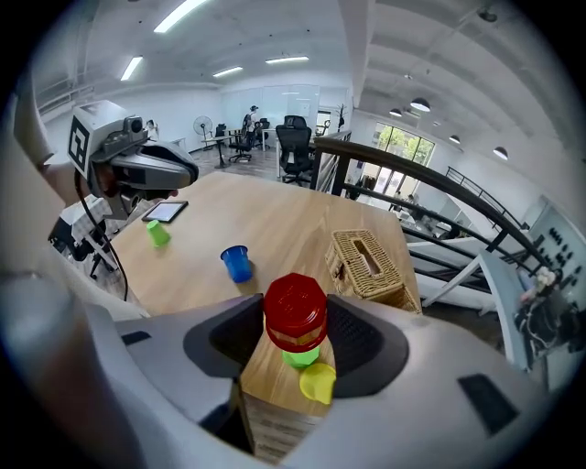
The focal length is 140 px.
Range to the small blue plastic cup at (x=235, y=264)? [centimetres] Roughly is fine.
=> 31 cm.
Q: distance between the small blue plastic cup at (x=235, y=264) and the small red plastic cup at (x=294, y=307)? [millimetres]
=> 264 mm.
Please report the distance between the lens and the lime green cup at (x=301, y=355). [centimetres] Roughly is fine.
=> 17 cm.
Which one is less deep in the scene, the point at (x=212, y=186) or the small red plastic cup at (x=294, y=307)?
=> The small red plastic cup at (x=294, y=307).
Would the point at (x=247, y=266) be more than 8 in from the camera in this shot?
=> Yep.
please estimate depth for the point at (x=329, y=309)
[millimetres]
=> 91 mm.
